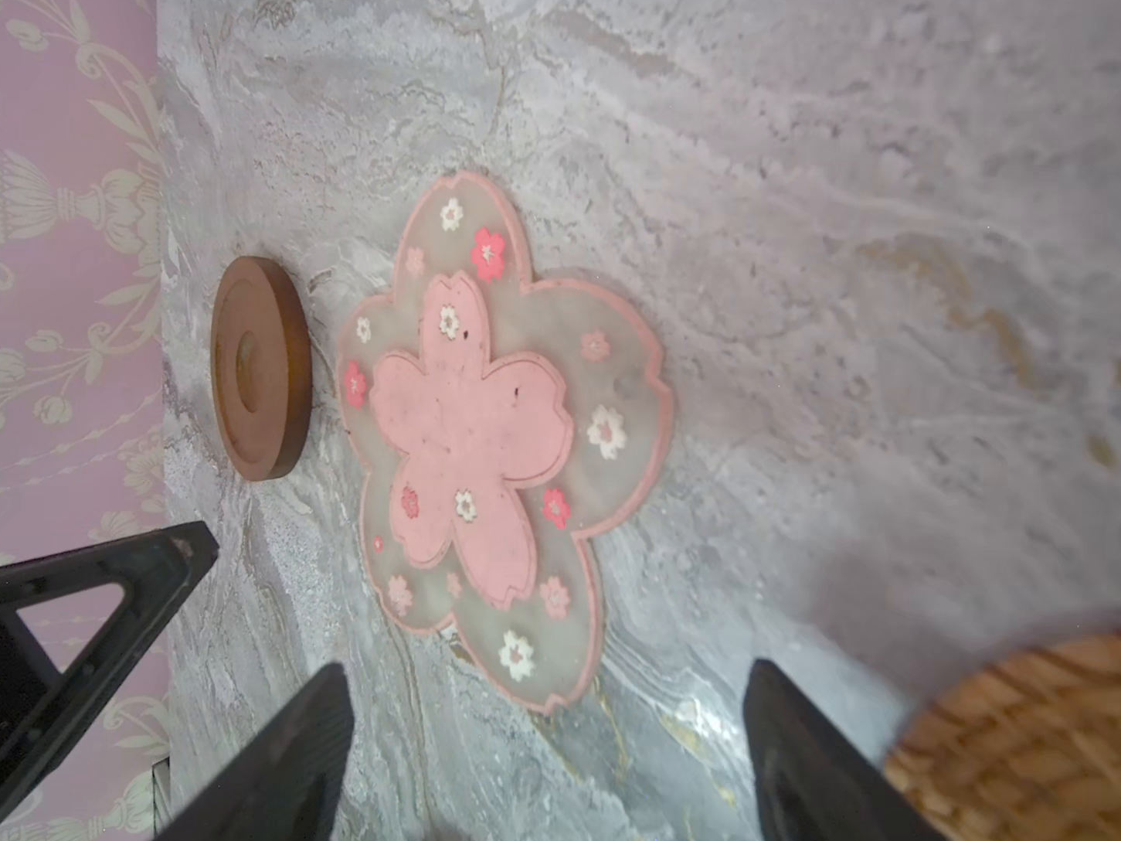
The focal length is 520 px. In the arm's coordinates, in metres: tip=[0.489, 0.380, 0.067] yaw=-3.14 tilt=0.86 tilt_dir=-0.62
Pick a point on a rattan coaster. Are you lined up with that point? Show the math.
Rattan coaster: at (1102, 751)
Going straight down, the gripper lands at: (661, 614)
Offset right in the image: about 0.073 m
Offset up in the image: about 0.004 m
Image right, in the arm's axes = (cos(yaw), sin(yaw)) = (cos(-3.14), sin(-3.14)) = (-1.000, -0.002)
Image up, in the arm's axes = (-sin(yaw), cos(yaw)) = (0.002, -1.000)
Move = offset right * image right + offset up * image up = 0.073 * (-1.000, -0.002) + 0.004 * (0.002, -1.000) = (-0.073, -0.004) m
Goal = tip + move = (0.489, 0.380) + (-0.073, -0.004) = (0.416, 0.376) m
Length of the move = sqrt((-0.073)^2 + (-0.004)^2) = 0.073 m
Lined up (within 0.02 m)? 0.073 >= 0.02, so no
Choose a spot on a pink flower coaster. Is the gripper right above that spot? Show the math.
Pink flower coaster: at (504, 397)
Going straight down, the gripper lands at: (661, 614)
Offset right in the image: about -0.050 m
Offset up in the image: about 0.049 m
Image right, in the arm's axes = (cos(yaw), sin(yaw)) = (cos(-3.14), sin(-3.14)) = (-1.000, -0.002)
Image up, in the arm's axes = (-sin(yaw), cos(yaw)) = (0.002, -1.000)
Move = offset right * image right + offset up * image up = -0.050 * (-1.000, -0.002) + 0.049 * (0.002, -1.000) = (0.050, -0.049) m
Goal = tip + move = (0.489, 0.380) + (0.050, -0.049) = (0.539, 0.331) m
Length of the move = sqrt(0.050^2 + (-0.049)^2) = 0.070 m
Lined up (within 0.02 m)? 0.070 >= 0.02, so no
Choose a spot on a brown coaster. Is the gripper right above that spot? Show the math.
Brown coaster: at (263, 345)
Going straight down, the gripper lands at: (661, 614)
Offset right in the image: about -0.221 m
Offset up in the image: about 0.072 m
Image right, in the arm's axes = (cos(yaw), sin(yaw)) = (cos(-3.14), sin(-3.14)) = (-1.000, -0.002)
Image up, in the arm's axes = (-sin(yaw), cos(yaw)) = (0.002, -1.000)
Move = offset right * image right + offset up * image up = -0.221 * (-1.000, -0.002) + 0.072 * (0.002, -1.000) = (0.221, -0.072) m
Goal = tip + move = (0.489, 0.380) + (0.221, -0.072) = (0.710, 0.308) m
Length of the move = sqrt(0.221^2 + (-0.072)^2) = 0.232 m
Lined up (within 0.02 m)? 0.232 >= 0.02, so no
